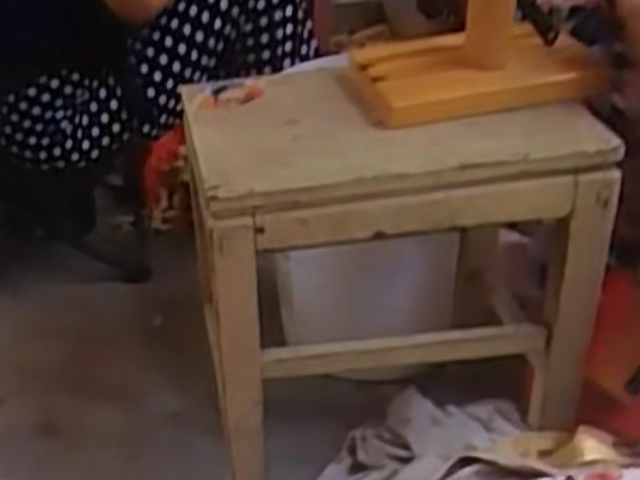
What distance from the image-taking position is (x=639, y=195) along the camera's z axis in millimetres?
1414

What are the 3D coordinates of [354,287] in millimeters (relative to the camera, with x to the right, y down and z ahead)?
(44, 64, 1334)

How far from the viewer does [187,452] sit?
1200mm

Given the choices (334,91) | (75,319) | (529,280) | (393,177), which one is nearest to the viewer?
(393,177)

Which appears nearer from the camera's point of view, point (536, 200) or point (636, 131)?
point (536, 200)

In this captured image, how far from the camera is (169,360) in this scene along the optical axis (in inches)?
56.82

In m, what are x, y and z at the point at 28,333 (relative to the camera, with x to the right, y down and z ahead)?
(-0.463, 0.148, 1.499)

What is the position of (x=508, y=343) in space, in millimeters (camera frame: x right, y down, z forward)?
(184, 103, 999)

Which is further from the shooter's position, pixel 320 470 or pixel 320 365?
pixel 320 470

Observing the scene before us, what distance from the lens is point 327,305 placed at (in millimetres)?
1365

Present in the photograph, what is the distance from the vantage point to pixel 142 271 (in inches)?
62.93

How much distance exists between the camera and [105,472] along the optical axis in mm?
1213

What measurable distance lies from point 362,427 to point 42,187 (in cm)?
60.2

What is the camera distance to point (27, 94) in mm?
1362

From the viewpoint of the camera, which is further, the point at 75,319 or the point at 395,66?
the point at 75,319

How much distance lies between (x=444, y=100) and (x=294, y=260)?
1.227 feet

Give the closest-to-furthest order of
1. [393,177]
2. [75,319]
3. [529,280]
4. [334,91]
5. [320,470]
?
[393,177] < [334,91] < [320,470] < [529,280] < [75,319]

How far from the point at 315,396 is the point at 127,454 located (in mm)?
256

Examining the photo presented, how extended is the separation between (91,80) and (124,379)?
43.9 centimetres

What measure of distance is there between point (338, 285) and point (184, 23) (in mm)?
434

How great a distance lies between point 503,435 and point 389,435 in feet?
0.552

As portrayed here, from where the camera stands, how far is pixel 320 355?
3.139 ft

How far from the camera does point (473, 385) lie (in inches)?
49.02
